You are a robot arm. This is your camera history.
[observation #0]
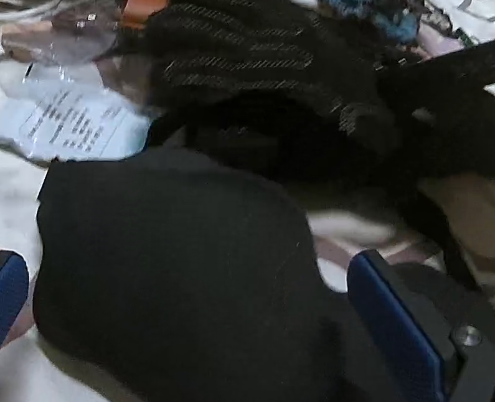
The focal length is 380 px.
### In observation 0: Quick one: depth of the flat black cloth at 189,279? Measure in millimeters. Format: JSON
{"value_mm": 119}

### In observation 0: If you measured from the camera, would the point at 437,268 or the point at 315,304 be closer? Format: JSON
{"value": "point at 315,304"}

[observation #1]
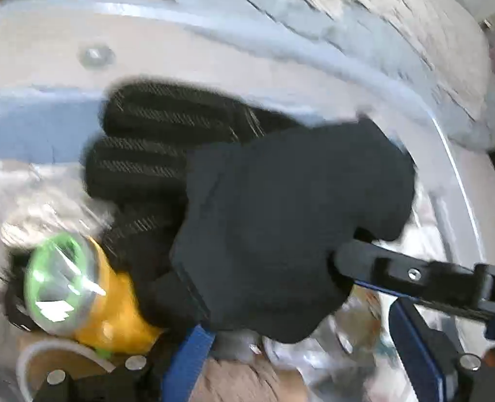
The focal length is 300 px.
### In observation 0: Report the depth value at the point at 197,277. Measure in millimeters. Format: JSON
{"value_mm": 120}

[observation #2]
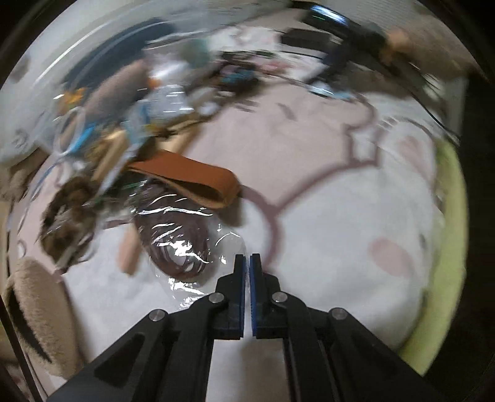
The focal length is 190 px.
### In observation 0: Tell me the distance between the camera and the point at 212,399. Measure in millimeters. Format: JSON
{"value_mm": 110}

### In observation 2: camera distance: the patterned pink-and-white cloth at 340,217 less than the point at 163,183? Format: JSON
{"value": true}

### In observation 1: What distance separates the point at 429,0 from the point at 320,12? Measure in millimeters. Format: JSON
{"value_mm": 422}

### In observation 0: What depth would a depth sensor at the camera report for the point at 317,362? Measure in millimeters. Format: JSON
{"value_mm": 114}

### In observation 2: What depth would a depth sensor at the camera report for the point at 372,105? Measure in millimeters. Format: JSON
{"value_mm": 191}

